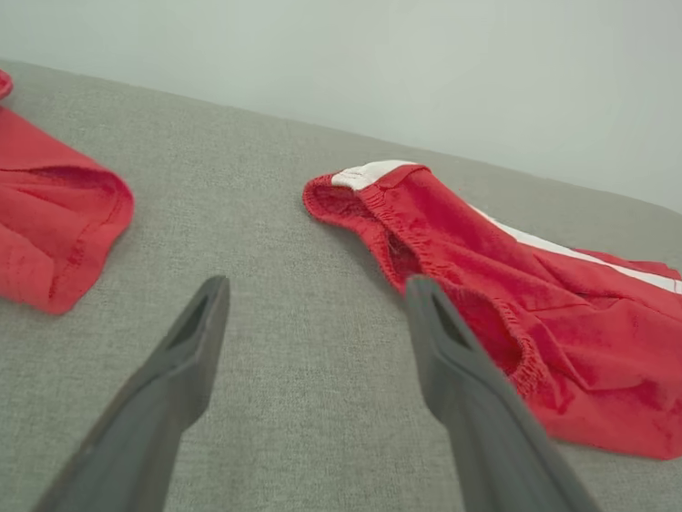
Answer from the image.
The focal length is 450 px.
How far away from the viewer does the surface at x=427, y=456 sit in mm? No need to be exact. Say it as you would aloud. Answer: Two hundred twenty-one millimetres
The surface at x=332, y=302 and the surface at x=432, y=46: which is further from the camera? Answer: The surface at x=432, y=46
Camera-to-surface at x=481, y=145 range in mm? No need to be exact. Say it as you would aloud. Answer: Six hundred ninety-nine millimetres
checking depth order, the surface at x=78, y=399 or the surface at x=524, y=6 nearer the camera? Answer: The surface at x=78, y=399
